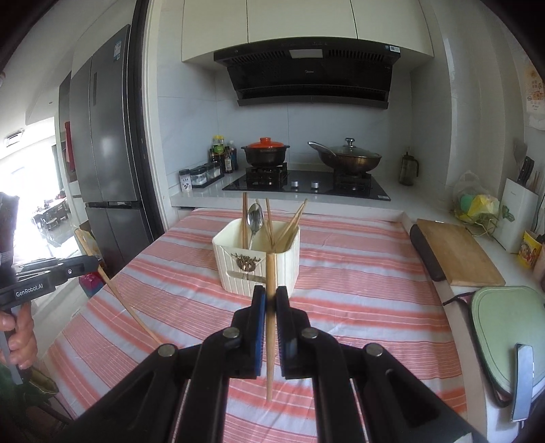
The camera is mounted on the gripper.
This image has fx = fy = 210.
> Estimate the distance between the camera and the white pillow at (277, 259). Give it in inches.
Not in view.
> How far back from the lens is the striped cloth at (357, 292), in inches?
~17 inches.
